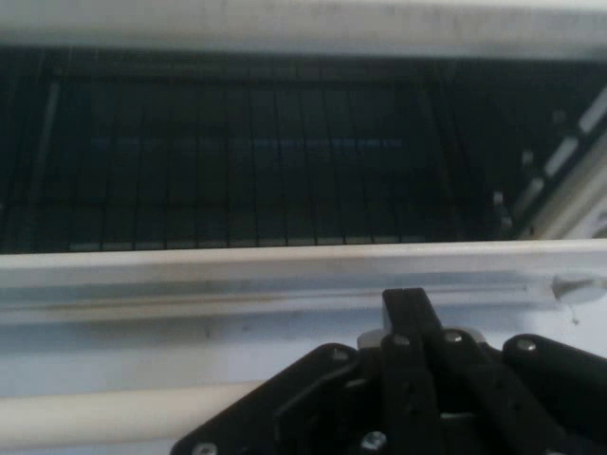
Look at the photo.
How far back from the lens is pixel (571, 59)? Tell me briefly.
The estimated depth of pixel (571, 59) from the camera is 24.5 cm.
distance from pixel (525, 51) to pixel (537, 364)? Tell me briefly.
The distance separating pixel (525, 51) and pixel (537, 364) is roughly 15.3 cm.
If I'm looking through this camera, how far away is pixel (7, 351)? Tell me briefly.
Pixel (7, 351) has a depth from the camera of 34.4 cm.
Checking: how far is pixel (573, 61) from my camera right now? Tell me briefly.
Looking through the camera, pixel (573, 61) is about 24.6 cm away.
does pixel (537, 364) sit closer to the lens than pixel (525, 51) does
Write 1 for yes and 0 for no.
1
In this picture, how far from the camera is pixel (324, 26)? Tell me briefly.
In this image, the depth of pixel (324, 26) is roughly 21.7 cm.
